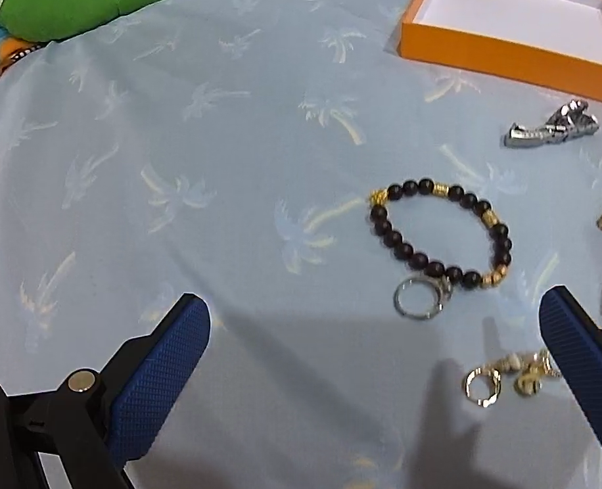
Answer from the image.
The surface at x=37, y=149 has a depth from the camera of 26 centimetres.
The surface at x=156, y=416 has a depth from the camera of 9 centimetres.
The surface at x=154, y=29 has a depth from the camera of 36 centimetres.
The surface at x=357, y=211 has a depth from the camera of 19 centimetres.
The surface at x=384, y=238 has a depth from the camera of 18 centimetres.
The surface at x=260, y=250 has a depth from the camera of 19 centimetres.
